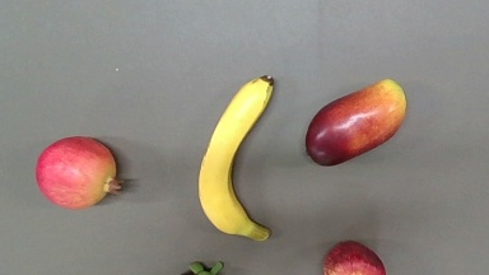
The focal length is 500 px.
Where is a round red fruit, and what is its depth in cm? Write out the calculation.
Position in the image: (77, 172)
Opposite edges: (69, 138), (84, 208)
Size in the image = √((84 - 69)² + (208 - 138)²) = 72 px
True size ≈ 7.6 cm
Distance = focal length × true size / size in the image = 500 × 7.6 / 72 = 52.8 cm
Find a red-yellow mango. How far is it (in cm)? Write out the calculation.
Position in the image: (357, 120)
Opposite edges: (305, 146), (406, 101)
Size in the image = √((406 - 305)² + (146 - 101)²) = 111 px
True size ≈ 11.7 cm
Distance = focal length × true size / size in the image = 500 × 11.7 / 111 = 52.7 cm
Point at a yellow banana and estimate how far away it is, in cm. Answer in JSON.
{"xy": [227, 159], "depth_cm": 54.3}
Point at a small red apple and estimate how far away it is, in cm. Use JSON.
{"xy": [354, 274], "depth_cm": 53.4}
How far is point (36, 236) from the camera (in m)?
0.583
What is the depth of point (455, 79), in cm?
55.9
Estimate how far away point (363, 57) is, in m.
0.553
